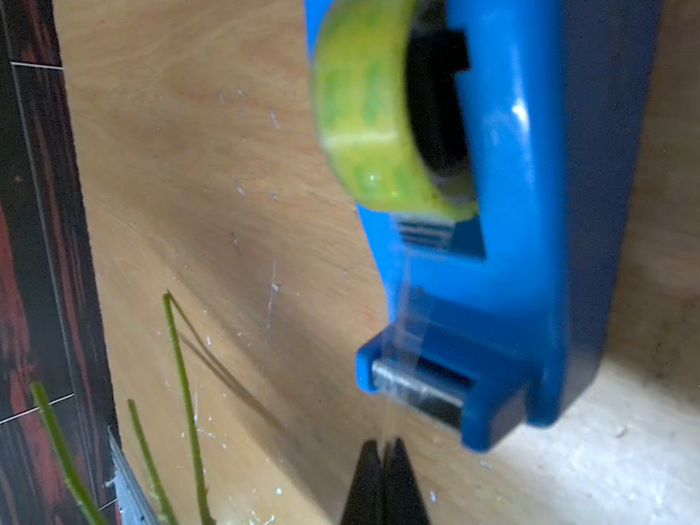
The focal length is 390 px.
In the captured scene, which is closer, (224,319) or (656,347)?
(656,347)

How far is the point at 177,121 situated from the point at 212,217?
0.069 m

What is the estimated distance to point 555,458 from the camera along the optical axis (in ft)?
0.357

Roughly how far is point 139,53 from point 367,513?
1.086 feet

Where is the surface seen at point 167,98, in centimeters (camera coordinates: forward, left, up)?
(26.6, 12.3, 10.5)

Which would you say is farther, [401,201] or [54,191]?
[54,191]

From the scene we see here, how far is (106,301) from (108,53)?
31.8 centimetres

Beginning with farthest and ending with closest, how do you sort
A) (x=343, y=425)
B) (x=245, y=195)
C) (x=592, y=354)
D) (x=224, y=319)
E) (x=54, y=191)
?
(x=54, y=191), (x=224, y=319), (x=245, y=195), (x=343, y=425), (x=592, y=354)

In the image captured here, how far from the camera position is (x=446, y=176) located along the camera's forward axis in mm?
63

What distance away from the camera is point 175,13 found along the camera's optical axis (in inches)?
9.21

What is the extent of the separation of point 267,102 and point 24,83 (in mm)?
536

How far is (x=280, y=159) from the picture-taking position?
18.1 cm

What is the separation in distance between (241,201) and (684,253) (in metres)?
0.193

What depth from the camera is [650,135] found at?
0.252 feet

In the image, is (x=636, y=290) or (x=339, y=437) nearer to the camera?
(x=636, y=290)

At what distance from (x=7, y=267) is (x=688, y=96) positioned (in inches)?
28.91

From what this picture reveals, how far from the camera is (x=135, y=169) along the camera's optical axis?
348 mm

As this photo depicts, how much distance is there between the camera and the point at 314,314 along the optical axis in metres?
0.184

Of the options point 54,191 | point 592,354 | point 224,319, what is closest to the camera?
point 592,354

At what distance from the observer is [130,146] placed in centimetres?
34.5

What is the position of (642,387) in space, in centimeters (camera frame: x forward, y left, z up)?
(8.8, -6.9, -2.7)

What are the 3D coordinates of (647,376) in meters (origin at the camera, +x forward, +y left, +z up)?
(0.087, -0.070, -0.025)

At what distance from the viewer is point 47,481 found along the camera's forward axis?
0.682 metres
